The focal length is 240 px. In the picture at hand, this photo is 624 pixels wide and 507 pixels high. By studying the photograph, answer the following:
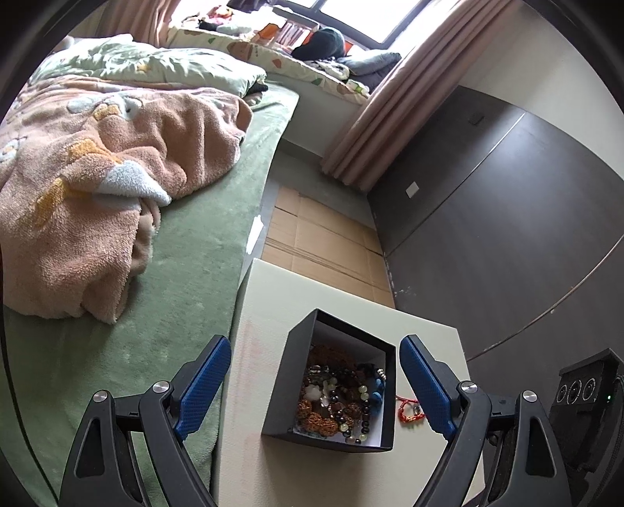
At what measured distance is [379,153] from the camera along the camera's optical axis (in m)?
1.464

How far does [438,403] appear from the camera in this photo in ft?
0.227

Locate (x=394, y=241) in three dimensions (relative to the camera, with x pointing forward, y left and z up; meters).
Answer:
(1.325, -0.461, 0.172)

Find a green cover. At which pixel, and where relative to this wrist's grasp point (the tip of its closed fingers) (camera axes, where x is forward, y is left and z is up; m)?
[187,273], offset (0.099, 0.134, 0.032)

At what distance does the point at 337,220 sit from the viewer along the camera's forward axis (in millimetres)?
1353

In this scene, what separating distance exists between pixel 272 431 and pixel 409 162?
165.6cm

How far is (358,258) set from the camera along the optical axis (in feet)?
4.018

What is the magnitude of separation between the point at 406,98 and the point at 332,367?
1548 mm

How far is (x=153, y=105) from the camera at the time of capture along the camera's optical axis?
0.225 meters

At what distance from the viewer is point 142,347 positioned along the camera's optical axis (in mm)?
161

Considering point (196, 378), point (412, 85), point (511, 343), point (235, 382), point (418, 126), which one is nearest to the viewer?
point (196, 378)

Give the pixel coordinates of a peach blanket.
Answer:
[98, 187]

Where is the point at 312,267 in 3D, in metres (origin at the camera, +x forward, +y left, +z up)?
(1.016, 0.008, 0.017)

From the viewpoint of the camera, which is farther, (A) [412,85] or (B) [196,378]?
(A) [412,85]

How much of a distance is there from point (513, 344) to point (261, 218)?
1109 millimetres

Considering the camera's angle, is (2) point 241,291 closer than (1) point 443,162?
Yes

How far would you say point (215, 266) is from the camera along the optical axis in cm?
25.6

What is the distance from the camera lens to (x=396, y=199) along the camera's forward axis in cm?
142.8

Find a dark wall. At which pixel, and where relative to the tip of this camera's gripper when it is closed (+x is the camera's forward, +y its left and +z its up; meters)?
(507, 218), offset (0.558, -0.747, 0.237)

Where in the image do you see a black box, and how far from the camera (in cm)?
(289, 376), 18.8 cm

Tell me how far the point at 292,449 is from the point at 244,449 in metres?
0.046
